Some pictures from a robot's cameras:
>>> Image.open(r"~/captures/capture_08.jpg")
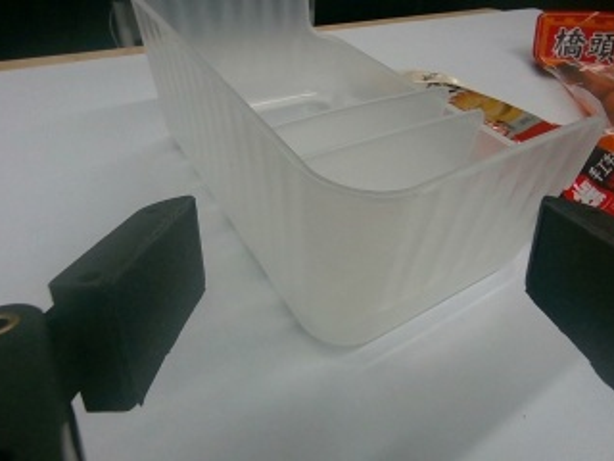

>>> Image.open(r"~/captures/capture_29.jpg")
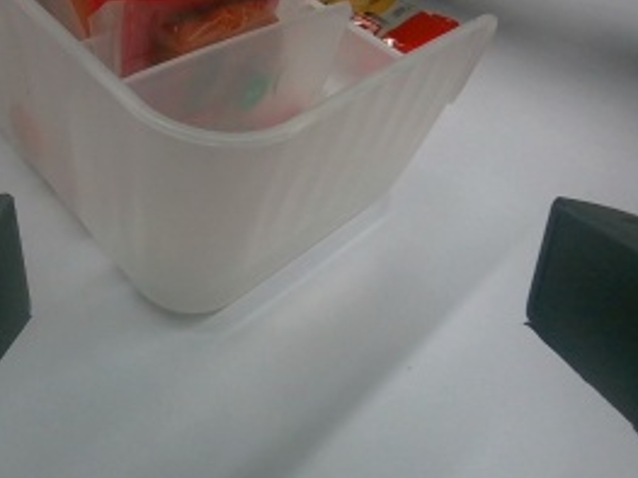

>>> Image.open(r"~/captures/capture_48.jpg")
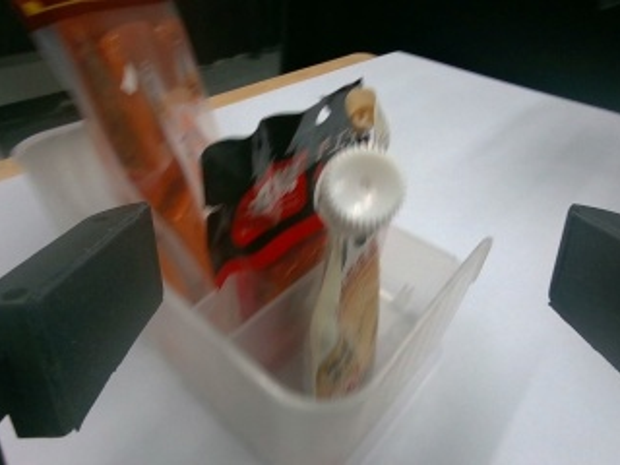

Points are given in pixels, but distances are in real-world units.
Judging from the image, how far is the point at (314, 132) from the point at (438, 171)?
10.8 inches

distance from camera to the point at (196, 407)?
8.7 inches

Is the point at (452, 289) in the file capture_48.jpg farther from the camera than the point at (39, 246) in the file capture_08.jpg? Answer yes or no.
no

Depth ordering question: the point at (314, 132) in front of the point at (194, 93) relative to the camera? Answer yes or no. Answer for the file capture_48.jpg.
yes

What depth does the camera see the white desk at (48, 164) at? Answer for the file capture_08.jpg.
10.8 inches

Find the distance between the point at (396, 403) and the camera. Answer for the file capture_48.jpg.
8.8 inches

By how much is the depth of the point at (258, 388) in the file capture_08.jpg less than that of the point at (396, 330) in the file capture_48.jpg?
3.7 inches

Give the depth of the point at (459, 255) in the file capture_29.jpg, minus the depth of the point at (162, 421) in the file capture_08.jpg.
3.1 inches

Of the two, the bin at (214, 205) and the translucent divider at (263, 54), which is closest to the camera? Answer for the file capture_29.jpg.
the bin

